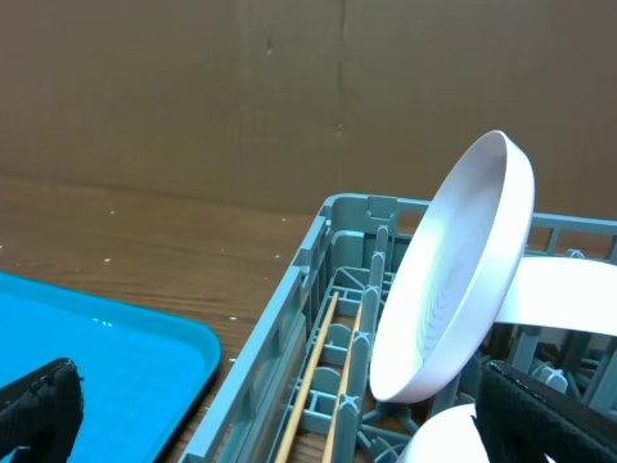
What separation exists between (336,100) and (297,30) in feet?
0.346

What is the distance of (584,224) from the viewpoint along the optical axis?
1.300 ft

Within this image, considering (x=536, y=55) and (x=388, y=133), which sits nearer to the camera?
(x=536, y=55)

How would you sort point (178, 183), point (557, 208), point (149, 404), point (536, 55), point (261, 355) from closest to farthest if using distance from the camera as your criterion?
point (261, 355)
point (149, 404)
point (536, 55)
point (557, 208)
point (178, 183)

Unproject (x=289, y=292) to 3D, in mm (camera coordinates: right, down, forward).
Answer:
(-13, 42, 285)

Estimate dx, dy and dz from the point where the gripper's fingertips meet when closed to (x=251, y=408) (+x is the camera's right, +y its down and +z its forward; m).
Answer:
(-0.024, 0.062, 0.132)

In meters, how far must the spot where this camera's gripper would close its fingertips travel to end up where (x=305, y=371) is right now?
0.241

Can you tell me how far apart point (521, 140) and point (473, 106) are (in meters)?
0.074

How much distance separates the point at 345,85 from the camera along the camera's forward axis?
56.7cm

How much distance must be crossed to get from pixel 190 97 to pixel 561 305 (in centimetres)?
55.6

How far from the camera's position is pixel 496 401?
9.1 cm

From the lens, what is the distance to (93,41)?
0.632 meters

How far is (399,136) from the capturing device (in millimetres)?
578

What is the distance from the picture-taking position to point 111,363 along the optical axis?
0.344 m

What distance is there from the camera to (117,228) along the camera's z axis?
0.594m

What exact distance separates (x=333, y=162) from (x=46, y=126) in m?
0.534

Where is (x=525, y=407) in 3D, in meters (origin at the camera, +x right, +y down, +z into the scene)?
(0.040, 0.033, 0.080)

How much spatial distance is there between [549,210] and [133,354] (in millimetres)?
535

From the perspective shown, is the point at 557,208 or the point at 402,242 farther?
the point at 557,208

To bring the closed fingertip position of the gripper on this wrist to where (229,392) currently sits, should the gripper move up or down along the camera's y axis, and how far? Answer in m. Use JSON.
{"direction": "down", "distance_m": 0.045}

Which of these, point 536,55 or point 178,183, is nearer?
point 536,55

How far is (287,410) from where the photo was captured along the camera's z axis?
0.949ft

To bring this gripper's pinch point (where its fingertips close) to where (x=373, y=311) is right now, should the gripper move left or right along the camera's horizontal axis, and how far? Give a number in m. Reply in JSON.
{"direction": "right", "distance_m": 0.053}

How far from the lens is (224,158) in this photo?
2.155ft

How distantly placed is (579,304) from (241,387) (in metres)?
0.202

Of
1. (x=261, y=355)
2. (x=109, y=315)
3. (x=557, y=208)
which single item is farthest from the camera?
(x=557, y=208)

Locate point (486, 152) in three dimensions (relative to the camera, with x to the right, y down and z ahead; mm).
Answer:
(116, -52, 281)
